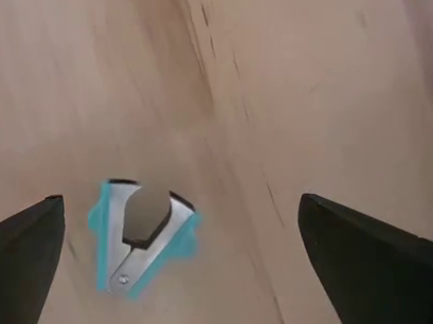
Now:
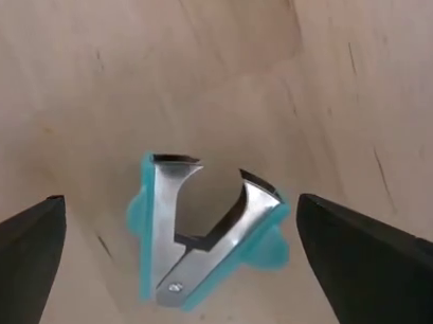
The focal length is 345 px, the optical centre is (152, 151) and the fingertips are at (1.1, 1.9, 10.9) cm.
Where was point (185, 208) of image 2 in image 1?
[130, 217]
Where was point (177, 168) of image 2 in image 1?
[125, 187]
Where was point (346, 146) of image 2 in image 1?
[246, 178]
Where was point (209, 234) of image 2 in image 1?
[148, 238]
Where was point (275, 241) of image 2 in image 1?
[191, 242]
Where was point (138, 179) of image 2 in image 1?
[97, 196]
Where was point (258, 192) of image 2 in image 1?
[180, 205]
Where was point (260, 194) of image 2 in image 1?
[181, 207]
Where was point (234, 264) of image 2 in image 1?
[165, 260]
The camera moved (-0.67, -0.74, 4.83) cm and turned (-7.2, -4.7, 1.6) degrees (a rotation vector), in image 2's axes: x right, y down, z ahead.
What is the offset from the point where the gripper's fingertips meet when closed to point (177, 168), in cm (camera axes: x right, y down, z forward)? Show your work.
Match in image 1: (125, 187)
Lens distortion: small
With the camera's turn undone = (125, 187) rotated by (7.2, 4.7, -1.6) degrees = (154, 144)
Disparity in y = 144 − 168 = -24 px
Pixels from centre = 144 − 151 = -7 px
Depth = (focal length × move down − pixels from centre × move ahead) / disparity = (345 × (-0.74) − (-7) × 4.83) / (-24) = (-255.3 − (-33.81)) / (-24) = -221.49 / (-24) = 9.2 cm
Right of the camera = (x − centre x) × depth / focal length = (177 − 152) × 9.2 / 345 = 0.7 cm
Down from the camera = (y − centre y) × depth / focal length = (168 − 151) × 9.2 / 345 = 0.5 cm
From the fingertips = (right, down, depth) − fingertips = (0.7, 0.5, 9.2) − (1.1, 1.9, 10.9) = (-0.4, -1.4, -1.7) cm
Would closing now pinch that exact spot? no
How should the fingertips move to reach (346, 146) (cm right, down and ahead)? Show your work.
Match in image 1: (246, 178)
Lens distortion: small
With the camera's turn undone = (246, 178) rotated by (7.2, 4.7, -1.6) degrees = (277, 132)
Disparity in x = 277 − 346 = -69 px
Pixels from centre = 277 − 152 = 125 px
Depth = (focal length × move right − pixels from centre × move ahead) / disparity = (345 × (-0.67) − 125 × 4.83) / (-69) = (-231.15 − 603.75) / (-69) = -834.9 / (-69) = 12.1 cm
Right of the camera = (x − centre x) × depth / focal length = (346 − 152) × 12.1 / 345 = 6.8 cm
Down from the camera = (y − centre y) × depth / focal length = (146 − 151) × 12.1 / 345 = -0.2 cm
From the fingertips = (right, down, depth) − fingertips = (6.8, -0.2, 12.1) − (1.1, 1.9, 10.9) = (5.7, -2.1, 1.2) cm
Would closing now pinch that exact spot? no
